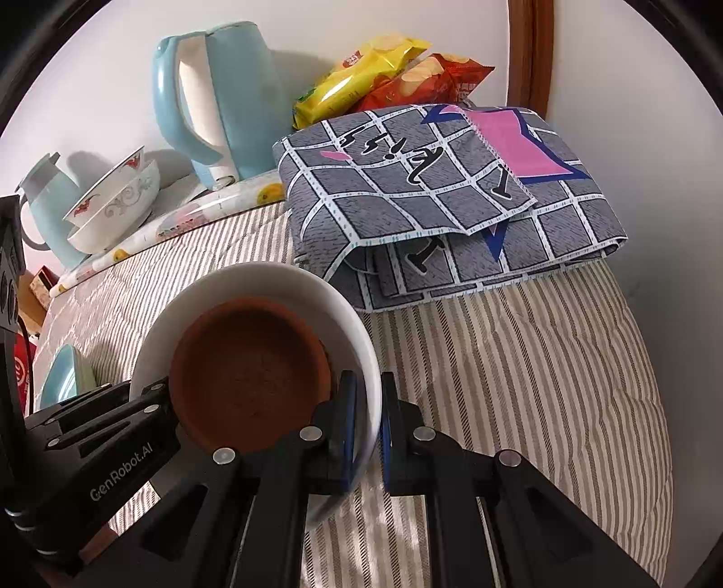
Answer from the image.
Looking through the camera, the point at column 418, row 491 is about 6.5 centimeters away.
The camera sees the point at column 492, row 318 at a depth of 17.1 centimeters.
When the point at column 426, row 329 and the point at column 339, row 118 are compared by camera distance, the farther is the point at column 339, row 118.
From the viewpoint of this photo, the point at column 330, row 437 is 7.9 centimeters away.
Looking through the camera, the point at column 380, row 414 is about 9.1 centimeters away.
The z-distance from the camera to the point at column 246, row 241 is 24.0 centimeters.
